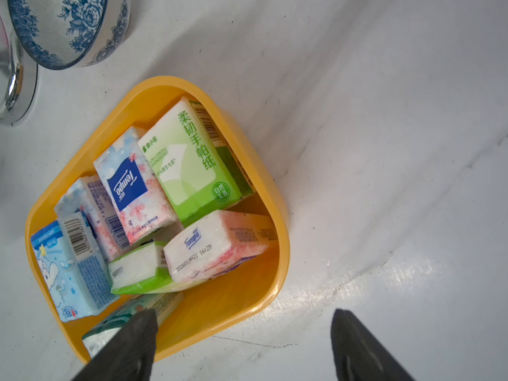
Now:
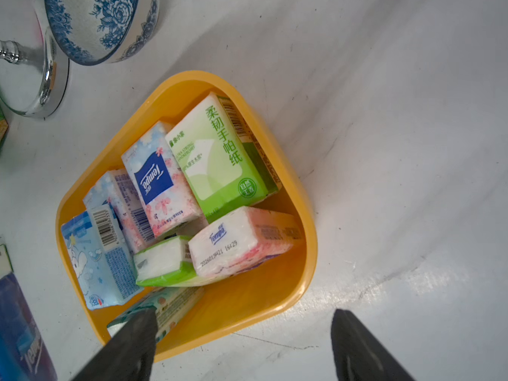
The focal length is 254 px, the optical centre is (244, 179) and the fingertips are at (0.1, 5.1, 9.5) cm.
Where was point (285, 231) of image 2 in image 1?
[260, 232]
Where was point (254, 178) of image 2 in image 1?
[227, 181]
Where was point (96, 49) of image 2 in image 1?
[65, 53]
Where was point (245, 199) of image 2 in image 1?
[219, 203]
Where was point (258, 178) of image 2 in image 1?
[231, 182]
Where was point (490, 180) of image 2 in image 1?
[447, 178]
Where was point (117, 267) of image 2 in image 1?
[91, 276]
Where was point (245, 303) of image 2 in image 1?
[224, 305]
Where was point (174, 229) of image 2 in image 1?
[150, 234]
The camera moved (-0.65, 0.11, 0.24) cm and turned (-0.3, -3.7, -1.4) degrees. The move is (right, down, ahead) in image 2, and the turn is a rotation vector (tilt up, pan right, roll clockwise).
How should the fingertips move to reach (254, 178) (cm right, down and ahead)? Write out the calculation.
Match in image 1: (227, 181)
Lens distortion: small, but non-square pixels can throw off triangulation
Estimated depth ≈ 16.4 cm
Right of the camera = (x - centre x) × depth / focal length = (254 - 244) × 16.4 / 254 = 0.6 cm
Down from the camera = (y - centre y) × depth / focal length = (178 - 179) × 16.4 / 254 = -0.1 cm
Offset = (right, down, depth) - fingertips = (0.6, -0.1, 16.4) - (0.1, 5.1, 9.5) = (0.5, -5.2, 6.9) cm
Is that point where the fingertips would close? no
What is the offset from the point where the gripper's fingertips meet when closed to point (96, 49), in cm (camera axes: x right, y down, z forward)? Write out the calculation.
Match in image 1: (65, 53)
Lens distortion: small
With the camera's turn undone = (65, 53) rotated by (0.3, 3.7, 1.4) degrees = (91, 53)
Parallax in x = 91 - 96 = -5 px, too small to triangulate
Estimated depth ≈ 24.6 cm
Right of the camera ≈ -14.2 cm
Down from the camera ≈ -11.8 cm
Offset = (right, down, depth) - fingertips = (-14.2, -11.8, 24.6) - (0.1, 5.1, 9.5) = (-14.3, -16.9, 15.1) cm
Is that point where the fingertips would close? no
